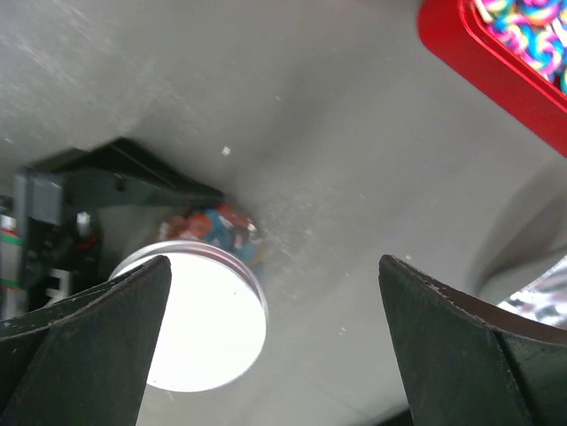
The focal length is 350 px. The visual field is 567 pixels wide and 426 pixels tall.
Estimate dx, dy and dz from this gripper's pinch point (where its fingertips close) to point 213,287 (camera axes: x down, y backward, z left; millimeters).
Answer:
(15, -21, 30)

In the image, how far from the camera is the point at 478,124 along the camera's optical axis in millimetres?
255

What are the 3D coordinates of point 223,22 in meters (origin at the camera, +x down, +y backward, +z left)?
(-0.125, -0.223, 0.039)

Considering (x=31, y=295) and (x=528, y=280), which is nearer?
(x=31, y=295)

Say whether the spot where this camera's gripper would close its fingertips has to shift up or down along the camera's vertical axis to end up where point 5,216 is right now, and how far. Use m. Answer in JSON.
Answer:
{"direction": "up", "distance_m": 0.020}

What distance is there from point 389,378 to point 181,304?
24.0 cm

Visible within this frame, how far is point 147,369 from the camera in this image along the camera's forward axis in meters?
0.124

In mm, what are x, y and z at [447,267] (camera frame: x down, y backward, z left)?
(43, -291, -139)

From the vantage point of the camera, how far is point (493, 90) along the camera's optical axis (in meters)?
0.234

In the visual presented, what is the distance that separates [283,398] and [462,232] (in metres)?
0.219

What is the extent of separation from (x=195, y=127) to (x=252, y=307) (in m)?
0.136

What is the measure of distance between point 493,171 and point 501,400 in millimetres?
242

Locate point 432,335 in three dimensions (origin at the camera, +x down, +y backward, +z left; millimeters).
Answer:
(34, -99, -43)

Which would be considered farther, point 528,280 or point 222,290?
point 528,280

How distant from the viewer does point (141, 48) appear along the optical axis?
22.4 centimetres

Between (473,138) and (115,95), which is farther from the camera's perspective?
(473,138)

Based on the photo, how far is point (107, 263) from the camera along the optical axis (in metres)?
0.269

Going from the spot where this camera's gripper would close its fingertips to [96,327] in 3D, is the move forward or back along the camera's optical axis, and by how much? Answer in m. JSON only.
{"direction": "back", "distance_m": 0.061}

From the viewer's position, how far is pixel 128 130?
240mm

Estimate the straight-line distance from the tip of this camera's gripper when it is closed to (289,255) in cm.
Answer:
13.0

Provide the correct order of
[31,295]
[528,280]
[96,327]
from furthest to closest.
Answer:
[528,280] → [31,295] → [96,327]

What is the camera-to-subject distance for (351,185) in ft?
0.863

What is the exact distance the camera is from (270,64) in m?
0.233

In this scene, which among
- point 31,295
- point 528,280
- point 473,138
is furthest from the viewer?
point 528,280

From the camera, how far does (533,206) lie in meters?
0.279

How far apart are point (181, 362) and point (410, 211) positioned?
19.6 centimetres

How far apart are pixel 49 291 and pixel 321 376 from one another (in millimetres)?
232
